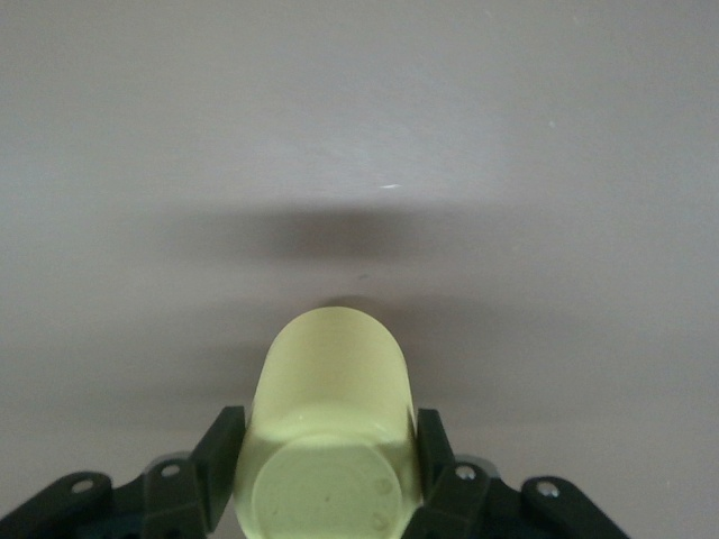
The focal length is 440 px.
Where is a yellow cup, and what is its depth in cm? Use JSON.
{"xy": [328, 460], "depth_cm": 12.1}
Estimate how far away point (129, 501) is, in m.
0.108
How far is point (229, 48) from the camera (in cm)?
23.2
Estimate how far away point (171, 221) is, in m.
0.246
